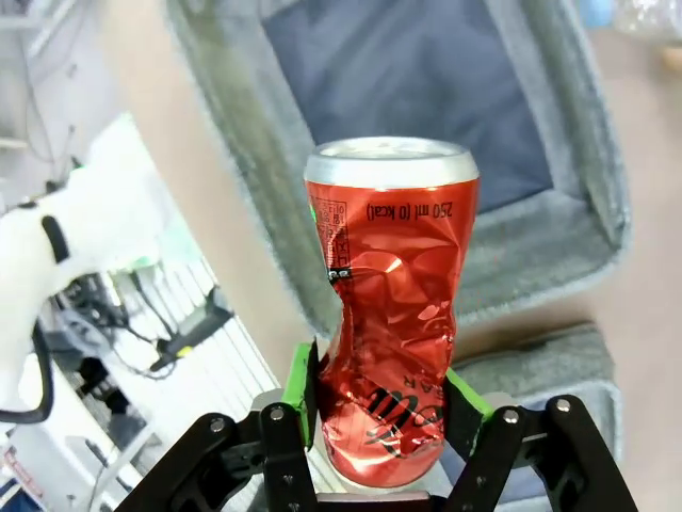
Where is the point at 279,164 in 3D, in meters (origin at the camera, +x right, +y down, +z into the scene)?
(-0.046, -0.079, 0.297)

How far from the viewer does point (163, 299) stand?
0.569 metres

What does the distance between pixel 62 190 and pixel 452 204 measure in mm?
490

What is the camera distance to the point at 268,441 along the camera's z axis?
0.309ft

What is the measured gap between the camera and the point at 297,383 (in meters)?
0.120

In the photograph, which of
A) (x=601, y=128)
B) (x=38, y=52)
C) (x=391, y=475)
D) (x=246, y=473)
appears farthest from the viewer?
(x=38, y=52)

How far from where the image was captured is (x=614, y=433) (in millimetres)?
265

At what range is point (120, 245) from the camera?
1.553ft

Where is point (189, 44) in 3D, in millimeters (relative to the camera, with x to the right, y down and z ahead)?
(-99, -146, 217)

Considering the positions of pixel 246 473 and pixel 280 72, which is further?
pixel 280 72

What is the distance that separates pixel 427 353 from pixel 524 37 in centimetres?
23.5

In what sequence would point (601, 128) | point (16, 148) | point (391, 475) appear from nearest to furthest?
point (391, 475)
point (601, 128)
point (16, 148)

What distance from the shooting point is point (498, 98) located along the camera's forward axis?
0.247 meters

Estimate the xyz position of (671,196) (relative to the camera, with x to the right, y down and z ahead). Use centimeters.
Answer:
(27.2, -5.7, 23.4)

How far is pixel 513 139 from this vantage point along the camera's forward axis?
25.4 cm

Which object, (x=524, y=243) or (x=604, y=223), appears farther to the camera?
(x=524, y=243)

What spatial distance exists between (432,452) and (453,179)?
0.088 meters

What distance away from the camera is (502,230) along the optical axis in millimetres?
275

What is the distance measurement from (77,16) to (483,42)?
72.23 inches

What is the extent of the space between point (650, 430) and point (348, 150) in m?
0.462

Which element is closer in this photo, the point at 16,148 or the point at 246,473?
the point at 246,473

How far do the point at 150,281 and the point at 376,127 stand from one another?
0.444 m

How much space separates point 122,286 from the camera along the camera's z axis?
551 mm
